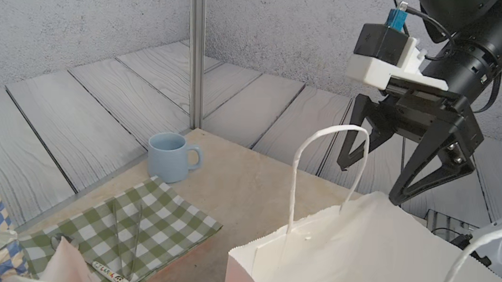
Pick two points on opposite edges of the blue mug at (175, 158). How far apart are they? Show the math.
Physical span: about 11.3 cm
Opposite edges: (175, 133), (175, 182)
Span in pixels = 182 - 133 = 49 px
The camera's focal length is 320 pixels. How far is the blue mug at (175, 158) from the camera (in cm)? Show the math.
Distance = focal length * physical span / span in pixels = 320 * 11.3 / 49 = 73.8 cm
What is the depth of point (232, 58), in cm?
90.5
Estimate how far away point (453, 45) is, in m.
0.31
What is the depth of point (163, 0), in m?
0.79
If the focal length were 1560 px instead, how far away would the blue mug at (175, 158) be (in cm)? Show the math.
Distance = focal length * physical span / span in pixels = 1560 * 11.3 / 49 = 359.8 cm
